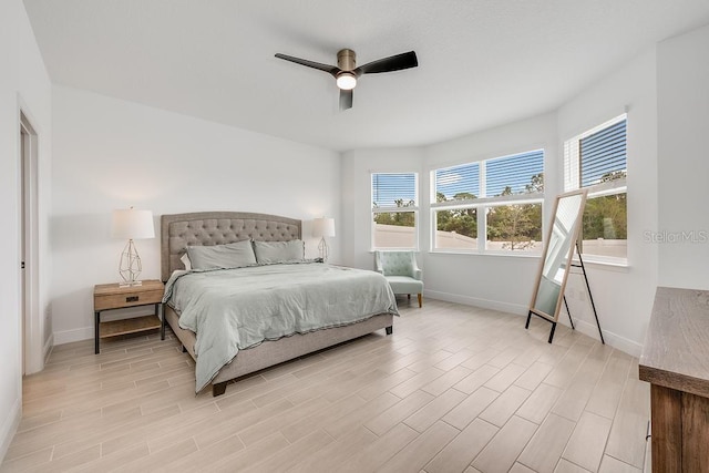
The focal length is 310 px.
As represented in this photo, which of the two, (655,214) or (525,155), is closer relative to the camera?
(655,214)

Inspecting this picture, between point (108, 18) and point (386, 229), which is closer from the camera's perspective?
point (108, 18)

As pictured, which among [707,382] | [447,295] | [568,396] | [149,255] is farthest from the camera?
[447,295]

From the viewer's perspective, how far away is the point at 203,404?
217 centimetres

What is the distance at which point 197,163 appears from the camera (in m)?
4.21

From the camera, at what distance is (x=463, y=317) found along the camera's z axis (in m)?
4.29

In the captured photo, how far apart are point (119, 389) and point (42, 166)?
2165 mm

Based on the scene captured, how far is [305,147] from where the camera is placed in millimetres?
5410

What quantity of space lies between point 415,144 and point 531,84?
7.65 feet

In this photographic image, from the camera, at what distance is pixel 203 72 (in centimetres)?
300

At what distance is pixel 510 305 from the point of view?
14.8 ft

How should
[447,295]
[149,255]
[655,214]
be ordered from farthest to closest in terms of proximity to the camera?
[447,295] → [149,255] → [655,214]

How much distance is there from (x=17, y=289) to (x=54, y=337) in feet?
5.64

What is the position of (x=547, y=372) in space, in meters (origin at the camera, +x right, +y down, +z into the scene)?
(1.63, 1.15, 2.62)

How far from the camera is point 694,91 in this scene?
2.51 m

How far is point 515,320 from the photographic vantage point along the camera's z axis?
412 centimetres

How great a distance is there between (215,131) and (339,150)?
2.20 metres

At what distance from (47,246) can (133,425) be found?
226 centimetres

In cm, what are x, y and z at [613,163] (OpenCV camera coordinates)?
(272, -77, 327)

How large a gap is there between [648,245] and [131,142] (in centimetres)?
550

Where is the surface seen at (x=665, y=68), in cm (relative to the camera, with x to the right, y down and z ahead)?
(263, -143, 263)

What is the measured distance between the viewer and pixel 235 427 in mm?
1925

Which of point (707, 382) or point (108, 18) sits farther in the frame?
point (108, 18)
